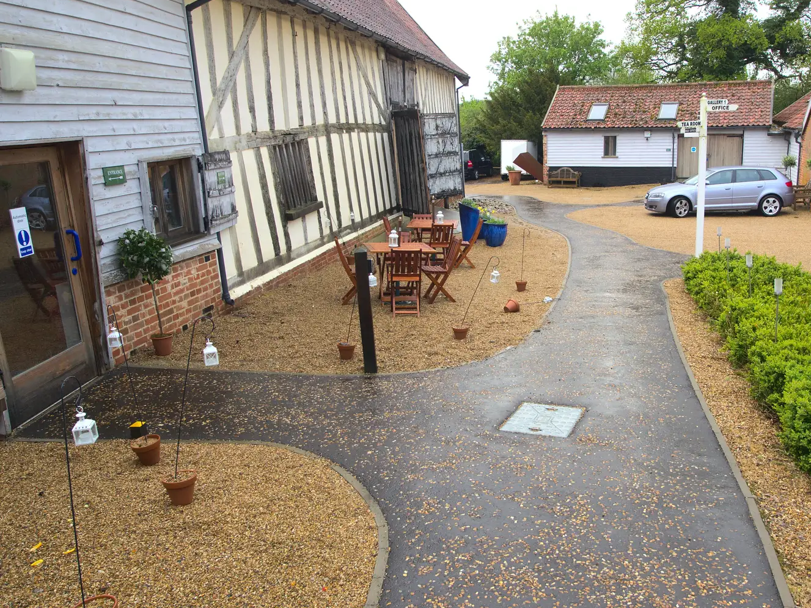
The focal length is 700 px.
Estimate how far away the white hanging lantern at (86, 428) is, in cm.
402.0
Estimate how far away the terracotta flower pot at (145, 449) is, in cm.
500.0
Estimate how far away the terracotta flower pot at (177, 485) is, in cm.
447.3
